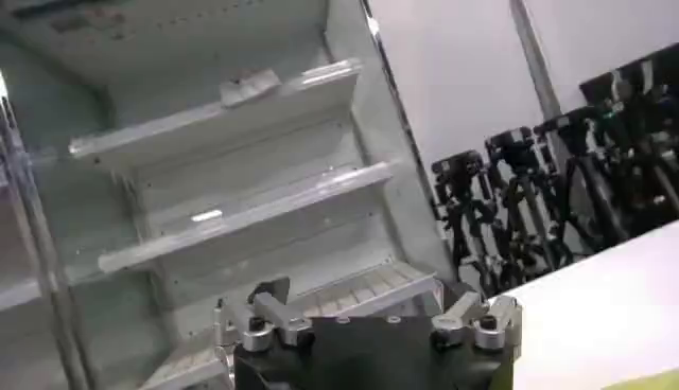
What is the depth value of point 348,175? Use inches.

Maybe 42.0 inches.

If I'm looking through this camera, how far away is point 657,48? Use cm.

Roughly 192.4 centimetres from the viewpoint.

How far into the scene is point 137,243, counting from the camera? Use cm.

That's 127.4 centimetres.

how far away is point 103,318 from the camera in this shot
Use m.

It's roughly 0.948 metres from the lens.

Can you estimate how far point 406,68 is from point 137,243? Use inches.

About 55.0 inches.

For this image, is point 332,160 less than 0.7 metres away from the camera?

no

